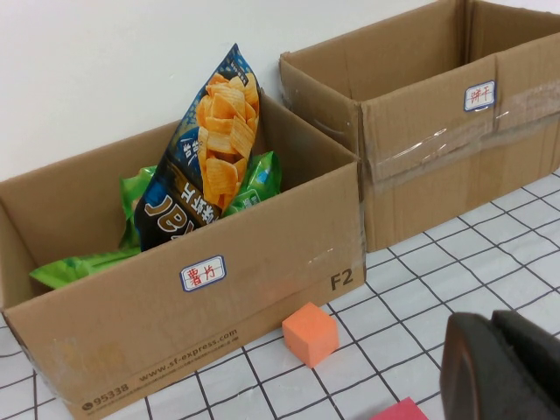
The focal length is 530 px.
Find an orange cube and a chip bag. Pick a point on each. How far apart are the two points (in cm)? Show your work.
Orange cube: at (310, 330), depth ~ 47.1 cm
Chip bag: at (199, 175), depth ~ 45.8 cm
Offset in the image plane ~ 16.9 cm
Depth offset = 47.1 - 45.8 = 1.3 cm
Total distance = sqrt(offset in the image plane**2 + depth offset**2) = sqrt(16.9**2 + 1.3**2) = 16.9 cm
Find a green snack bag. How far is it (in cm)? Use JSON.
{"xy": [263, 177], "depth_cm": 53.9}
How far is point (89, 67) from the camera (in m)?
0.541
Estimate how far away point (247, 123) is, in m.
0.522
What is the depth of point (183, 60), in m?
0.577
